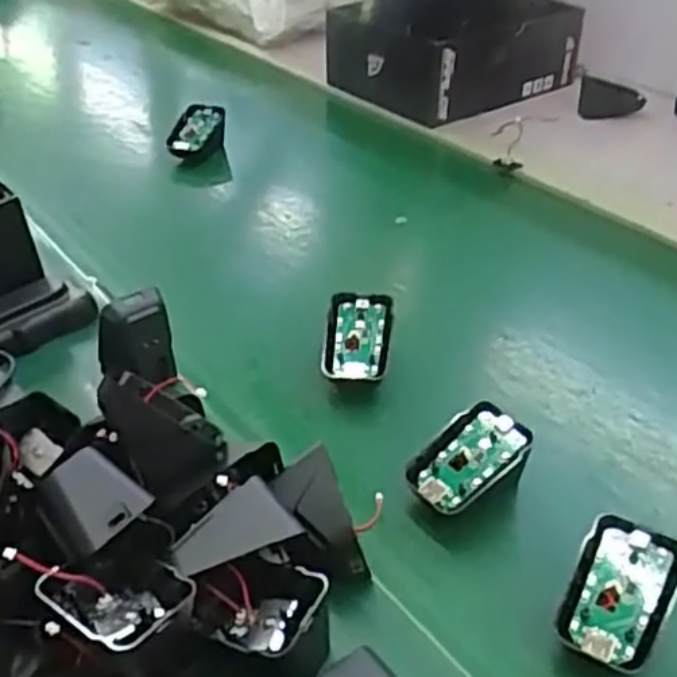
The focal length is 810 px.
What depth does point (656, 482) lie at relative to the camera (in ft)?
1.545

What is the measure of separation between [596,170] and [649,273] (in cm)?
19.4

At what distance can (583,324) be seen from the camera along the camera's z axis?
65.3 cm

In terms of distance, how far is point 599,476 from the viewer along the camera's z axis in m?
0.475

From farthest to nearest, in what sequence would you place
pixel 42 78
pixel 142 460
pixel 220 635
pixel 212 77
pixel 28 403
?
pixel 42 78 > pixel 212 77 > pixel 28 403 > pixel 142 460 > pixel 220 635

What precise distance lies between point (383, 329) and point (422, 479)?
4.83 inches

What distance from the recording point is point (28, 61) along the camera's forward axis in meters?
1.373

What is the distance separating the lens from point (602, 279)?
676 millimetres

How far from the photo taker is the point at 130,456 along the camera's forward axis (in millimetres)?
419

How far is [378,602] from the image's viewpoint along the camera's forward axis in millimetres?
414

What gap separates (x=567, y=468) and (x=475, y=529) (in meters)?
0.070

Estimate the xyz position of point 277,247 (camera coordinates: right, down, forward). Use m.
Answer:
(-0.095, -0.141, 1.252)

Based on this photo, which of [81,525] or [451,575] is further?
[451,575]

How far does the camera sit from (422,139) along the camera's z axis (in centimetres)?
87.4

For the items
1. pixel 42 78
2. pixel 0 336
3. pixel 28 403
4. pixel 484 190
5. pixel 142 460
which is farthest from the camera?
pixel 42 78

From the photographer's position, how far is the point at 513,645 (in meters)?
0.400

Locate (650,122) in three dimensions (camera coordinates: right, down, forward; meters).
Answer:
(0.346, -0.240, 0.899)

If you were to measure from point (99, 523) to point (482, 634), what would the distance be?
194 millimetres

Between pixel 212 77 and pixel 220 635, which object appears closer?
pixel 220 635

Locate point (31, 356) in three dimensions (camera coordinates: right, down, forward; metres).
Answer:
(-0.215, 0.013, 0.569)

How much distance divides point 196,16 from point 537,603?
1.081 metres

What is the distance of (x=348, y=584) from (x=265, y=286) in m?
0.915

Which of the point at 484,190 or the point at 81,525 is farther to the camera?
the point at 484,190
